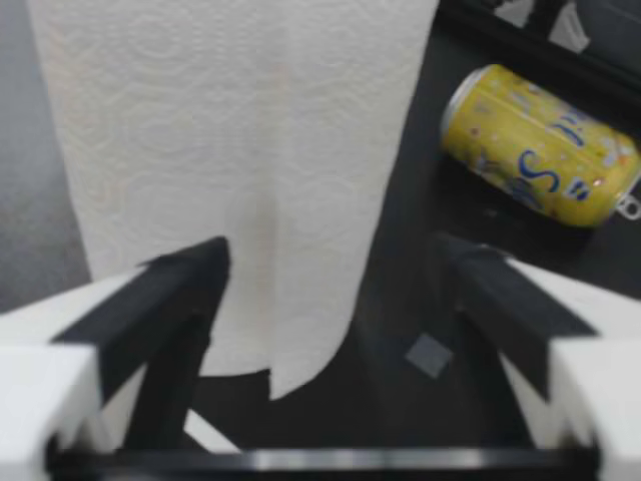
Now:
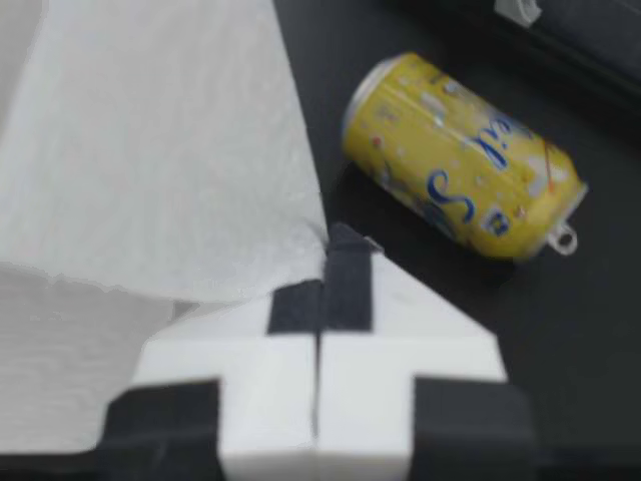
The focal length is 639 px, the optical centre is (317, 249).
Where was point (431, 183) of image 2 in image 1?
[521, 161]
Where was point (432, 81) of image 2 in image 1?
[516, 83]
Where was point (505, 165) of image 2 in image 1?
[582, 144]
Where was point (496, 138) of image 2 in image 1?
[573, 123]
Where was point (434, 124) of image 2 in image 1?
[521, 115]
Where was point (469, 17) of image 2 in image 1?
[527, 47]
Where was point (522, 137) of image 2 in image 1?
[593, 123]
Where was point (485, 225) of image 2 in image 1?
[568, 194]
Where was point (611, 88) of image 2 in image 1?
out of view
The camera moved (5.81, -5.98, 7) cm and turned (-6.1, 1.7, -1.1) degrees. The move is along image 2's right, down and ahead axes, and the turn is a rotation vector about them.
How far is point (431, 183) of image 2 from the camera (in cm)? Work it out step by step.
In image 1: (521, 161)
Lens distortion: small
With the camera's turn undone = (521, 161) rotated by (6.1, -1.7, 1.1) degrees = (506, 95)
Shift in y = 95 − 183 = -88 px
Pixels from centre = 95 − 249 = -154 px
Depth = (focal length × move down − pixels from centre × move ahead) / shift = (639 × (-5.98) − (-154) × 7) / (-88) = (-3821.22 − (-1078)) / (-88) = -2743.22 / (-88) = 31.2 cm
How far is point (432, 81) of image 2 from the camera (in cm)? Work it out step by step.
In image 1: (516, 83)
Lens distortion: small
With the camera's turn undone = (516, 83) rotated by (6.1, -1.7, 1.1) degrees = (506, 14)
Shift in x = 506 − 432 = 74 px
Pixels from centre = 506 − 317 = 189 px
Depth = (focal length × move right − pixels from centre × move ahead) / shift = (639 × 5.81 − 189 × 7) / 74 = (3712.59 − 1323) / 74 = 2389.59 / 74 = 32.3 cm
